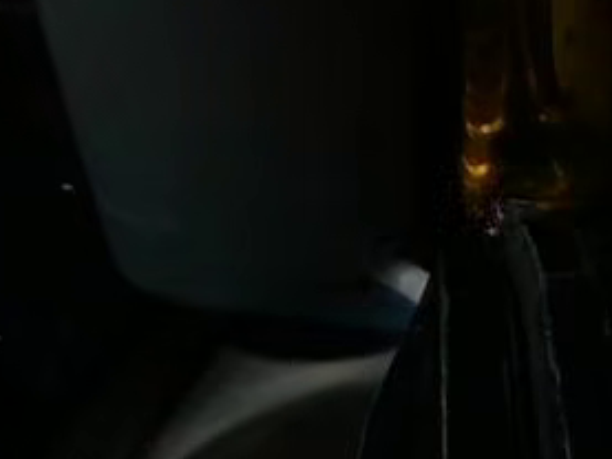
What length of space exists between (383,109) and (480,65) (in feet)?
0.123

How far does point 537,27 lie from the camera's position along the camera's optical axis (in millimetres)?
274

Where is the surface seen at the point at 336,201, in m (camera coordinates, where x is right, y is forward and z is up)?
(0.010, 0.279, 0.009)

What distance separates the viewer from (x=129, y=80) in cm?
25.4

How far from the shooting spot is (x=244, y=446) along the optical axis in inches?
11.37

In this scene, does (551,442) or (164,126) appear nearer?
(551,442)

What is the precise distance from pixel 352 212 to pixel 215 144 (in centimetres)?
5.1

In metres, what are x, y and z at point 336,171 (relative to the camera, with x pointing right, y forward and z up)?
(0.010, 0.274, 0.018)

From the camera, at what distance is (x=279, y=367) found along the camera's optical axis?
305 mm

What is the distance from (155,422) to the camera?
0.952 feet

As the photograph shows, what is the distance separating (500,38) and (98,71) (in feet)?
0.405

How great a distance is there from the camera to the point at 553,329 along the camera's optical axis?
7.9 centimetres

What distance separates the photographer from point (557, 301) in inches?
3.24

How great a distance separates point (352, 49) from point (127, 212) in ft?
0.276

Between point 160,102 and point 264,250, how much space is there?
0.185ft

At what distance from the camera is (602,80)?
0.285m

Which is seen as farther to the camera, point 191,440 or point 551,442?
point 191,440

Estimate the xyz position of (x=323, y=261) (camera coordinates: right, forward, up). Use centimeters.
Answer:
(0.6, 28.8, -1.0)

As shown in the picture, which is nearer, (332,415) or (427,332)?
(427,332)

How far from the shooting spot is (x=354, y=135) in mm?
272

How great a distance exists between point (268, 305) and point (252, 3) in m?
0.099
